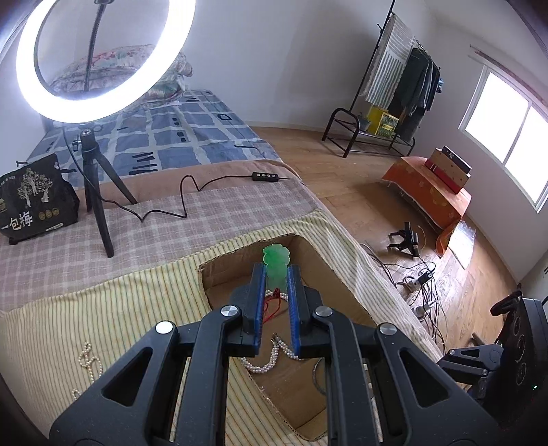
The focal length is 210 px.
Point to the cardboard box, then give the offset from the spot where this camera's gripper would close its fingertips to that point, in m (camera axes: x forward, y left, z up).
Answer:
[301, 250], offset (0.195, -0.042, -0.019)

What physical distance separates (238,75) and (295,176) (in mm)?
1200

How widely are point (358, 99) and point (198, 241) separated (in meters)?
1.972

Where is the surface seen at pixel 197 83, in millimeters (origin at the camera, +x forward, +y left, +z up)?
(1187, 542, 928)

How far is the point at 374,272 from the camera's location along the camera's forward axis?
0.393 meters

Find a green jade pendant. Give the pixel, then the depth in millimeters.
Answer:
(276, 266), 119 millimeters

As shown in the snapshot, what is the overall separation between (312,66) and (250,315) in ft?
6.416

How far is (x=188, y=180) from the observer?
0.451 meters

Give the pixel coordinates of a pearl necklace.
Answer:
(265, 368)

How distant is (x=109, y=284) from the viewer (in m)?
0.228

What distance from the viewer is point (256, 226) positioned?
1.337 feet

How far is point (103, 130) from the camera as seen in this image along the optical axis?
0.560m

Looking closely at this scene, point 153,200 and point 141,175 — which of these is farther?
point 141,175

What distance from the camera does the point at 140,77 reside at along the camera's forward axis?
0.175 meters

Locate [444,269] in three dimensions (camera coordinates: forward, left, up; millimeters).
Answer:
(1012, -1107, -343)

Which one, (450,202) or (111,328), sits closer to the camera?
(111,328)

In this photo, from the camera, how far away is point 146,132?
60.8cm

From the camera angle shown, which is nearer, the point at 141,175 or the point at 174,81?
the point at 141,175

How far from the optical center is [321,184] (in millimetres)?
1265

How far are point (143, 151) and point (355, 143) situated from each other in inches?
83.56
